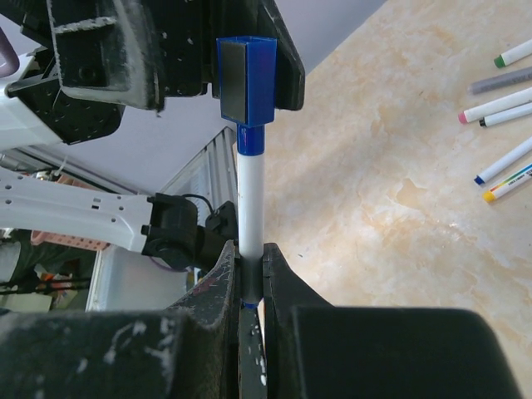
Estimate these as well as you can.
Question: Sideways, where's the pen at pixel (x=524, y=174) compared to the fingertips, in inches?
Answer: 8.9 to the right

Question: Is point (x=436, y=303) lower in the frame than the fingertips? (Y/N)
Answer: Y.

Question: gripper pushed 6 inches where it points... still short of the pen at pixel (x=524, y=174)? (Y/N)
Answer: N.

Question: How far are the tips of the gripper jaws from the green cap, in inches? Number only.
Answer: 13.7

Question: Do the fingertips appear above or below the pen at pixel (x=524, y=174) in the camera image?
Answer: Below.

